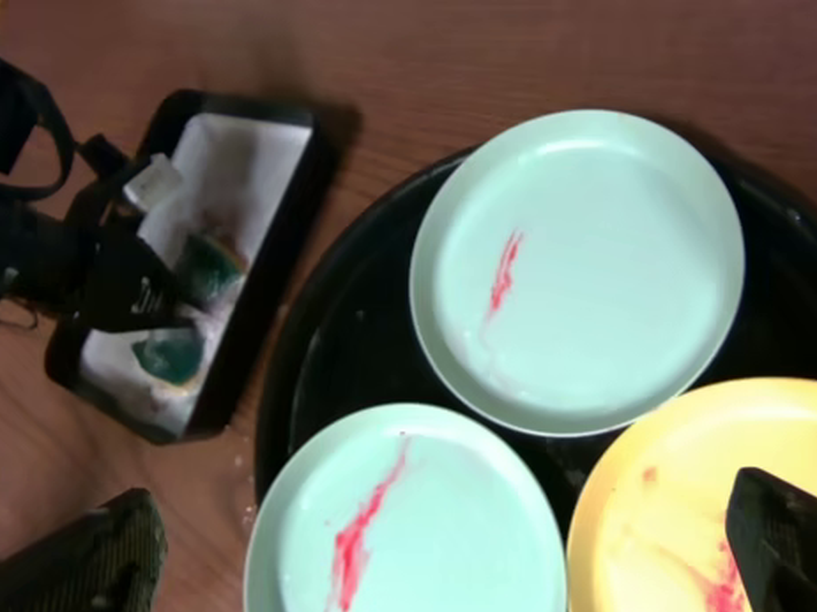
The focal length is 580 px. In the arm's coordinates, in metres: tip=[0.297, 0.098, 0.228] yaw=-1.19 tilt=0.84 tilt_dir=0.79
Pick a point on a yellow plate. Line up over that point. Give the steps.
Yellow plate: at (681, 513)
Going straight down, the gripper lands at: (609, 516)
Offset right in the picture ≈ 0.034 m
Offset up in the picture ≈ 0.001 m
Picture right, in the arm's axes = (cos(yaw), sin(yaw)) = (cos(-1.19), sin(-1.19)) = (0.372, -0.928)
Picture up, in the arm's axes = (-sin(yaw), cos(yaw)) = (0.928, 0.372)
Move = offset right · picture right + offset up · picture up = 0.034 · (0.372, -0.928) + 0.001 · (0.928, 0.372) = (0.014, -0.031) m
Goal = tip + move = (0.297, 0.098) + (0.014, -0.031) = (0.311, 0.067) m
Length of the move = √(0.014² + (-0.031)²) = 0.034 m
Lined up to begin with (within 0.02 m)? 0.034 ≥ 0.02, so no
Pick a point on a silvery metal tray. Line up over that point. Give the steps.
Silvery metal tray: at (248, 151)
Going straight down, the gripper lands at: (609, 516)
Offset right in the picture ≈ -0.266 m
Offset up in the picture ≈ 0.285 m
Picture right, in the arm's axes = (cos(yaw), sin(yaw)) = (cos(-1.19), sin(-1.19)) = (0.372, -0.928)
Picture up, in the arm's axes = (-sin(yaw), cos(yaw)) = (0.928, 0.372)
Move = offset right · picture right + offset up · picture up = -0.266 · (0.372, -0.928) + 0.285 · (0.928, 0.372) = (0.166, 0.353) m
Goal = tip + move = (0.297, 0.098) + (0.166, 0.353) = (0.463, 0.451) m
Length of the move = √(0.166² + 0.353²) = 0.390 m
Lined up to begin with (within 0.02 m)? 0.390 ≥ 0.02, so no
